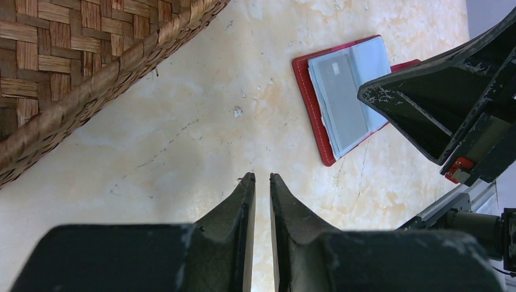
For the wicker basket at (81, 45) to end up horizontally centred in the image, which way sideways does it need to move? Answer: right
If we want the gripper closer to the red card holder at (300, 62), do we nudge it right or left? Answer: right
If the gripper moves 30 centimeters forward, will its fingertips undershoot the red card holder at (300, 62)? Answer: no
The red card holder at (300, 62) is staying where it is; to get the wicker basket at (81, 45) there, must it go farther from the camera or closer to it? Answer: farther
